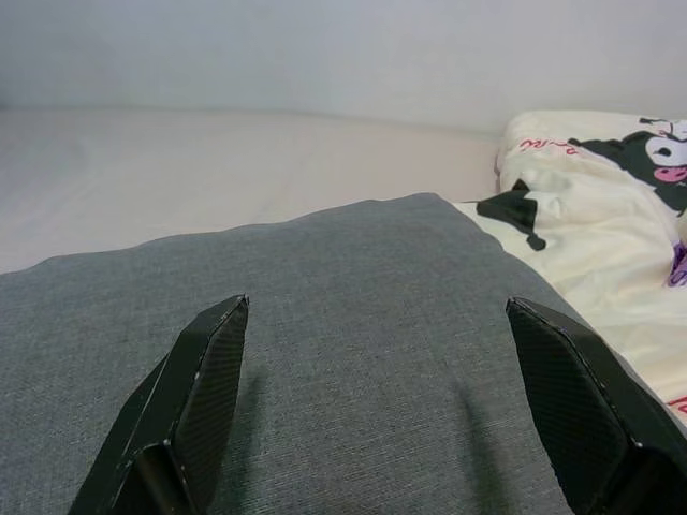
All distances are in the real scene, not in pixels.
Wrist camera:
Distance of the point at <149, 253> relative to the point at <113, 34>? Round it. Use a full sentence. The point at <113, 34> and the point at <149, 253> are 83 cm apart.
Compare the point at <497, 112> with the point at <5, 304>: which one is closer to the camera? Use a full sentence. For the point at <497, 112> versus the point at <5, 304>, closer to the camera is the point at <5, 304>.
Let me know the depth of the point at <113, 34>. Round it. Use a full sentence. The point at <113, 34> has a depth from the camera of 87 cm.
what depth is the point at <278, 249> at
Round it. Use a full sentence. The z-distance from the camera to the point at <278, 249> is 27 cm.
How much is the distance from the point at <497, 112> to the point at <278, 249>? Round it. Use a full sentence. The estimated distance from the point at <278, 249> to the point at <497, 112> is 71 cm.
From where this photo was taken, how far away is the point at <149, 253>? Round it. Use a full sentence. The depth of the point at <149, 253> is 26 cm.
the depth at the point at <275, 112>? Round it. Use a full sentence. From the viewpoint of this photo, the point at <275, 112> is 89 cm away.
